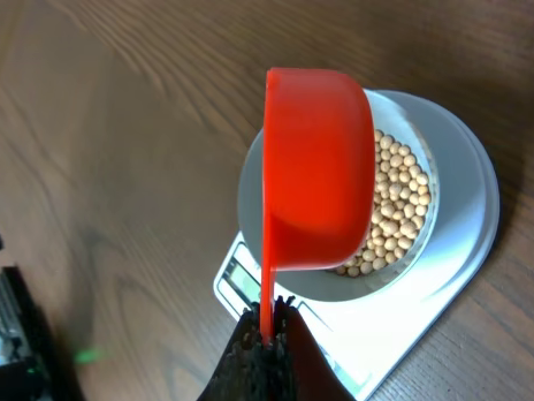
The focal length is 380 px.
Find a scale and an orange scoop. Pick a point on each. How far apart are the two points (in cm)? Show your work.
Scale: at (367, 328), depth ≈ 24.6 cm
Orange scoop: at (318, 122), depth ≈ 9.5 cm
Offset in the image plane ≈ 11.7 cm
Depth offset = 24.6 - 9.5 = 15.1 cm
Straight-line distance = √(offset in the image plane² + depth offset²) = √(11.7² + 15.1²) = 19.1 cm
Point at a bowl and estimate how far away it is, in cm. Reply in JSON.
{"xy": [321, 286], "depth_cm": 22.1}
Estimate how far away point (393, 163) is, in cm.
22.0
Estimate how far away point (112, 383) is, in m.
0.43
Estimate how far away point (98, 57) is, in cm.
51.5
